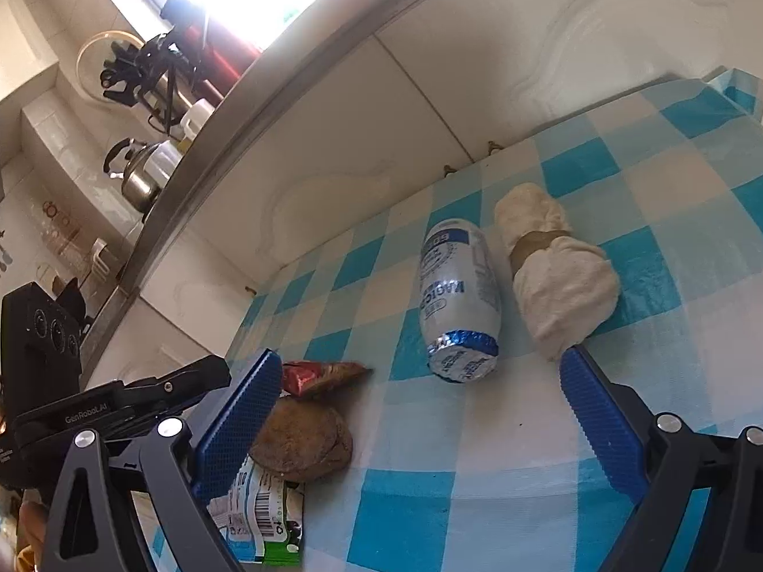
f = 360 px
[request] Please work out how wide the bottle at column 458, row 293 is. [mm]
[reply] 40
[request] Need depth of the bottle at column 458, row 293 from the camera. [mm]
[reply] 166
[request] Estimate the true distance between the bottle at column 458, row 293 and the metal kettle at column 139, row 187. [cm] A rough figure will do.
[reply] 98
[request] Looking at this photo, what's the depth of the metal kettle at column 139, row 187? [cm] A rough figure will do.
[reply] 72
